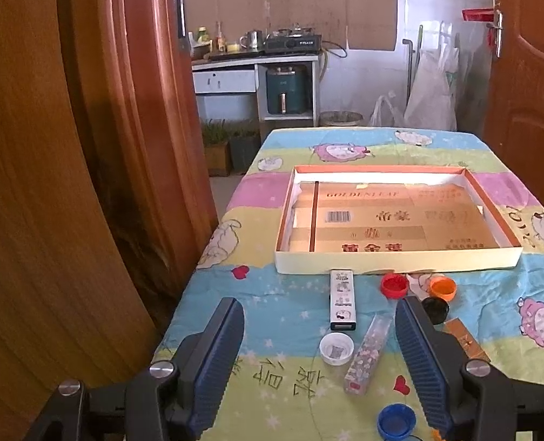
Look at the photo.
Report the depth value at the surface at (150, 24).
About 0.28 m.
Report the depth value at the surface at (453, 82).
About 1.41 m.
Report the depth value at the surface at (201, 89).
About 1.83 m.
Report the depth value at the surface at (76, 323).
About 0.22 m.
